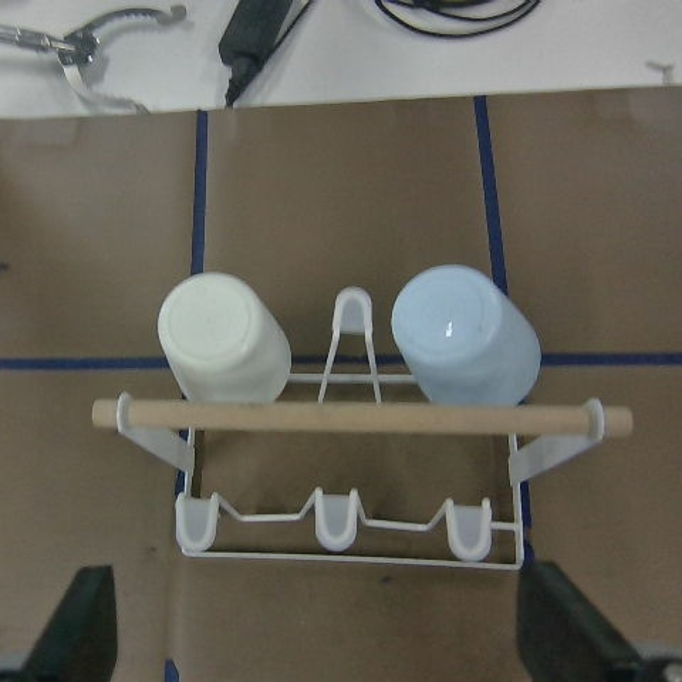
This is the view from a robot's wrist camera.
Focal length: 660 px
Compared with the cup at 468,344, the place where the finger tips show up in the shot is lower.
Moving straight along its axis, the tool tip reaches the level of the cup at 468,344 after 177 millimeters.
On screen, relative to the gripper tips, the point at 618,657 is lower.
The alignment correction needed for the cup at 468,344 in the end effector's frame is 90 millimeters right and 37 millimeters up.
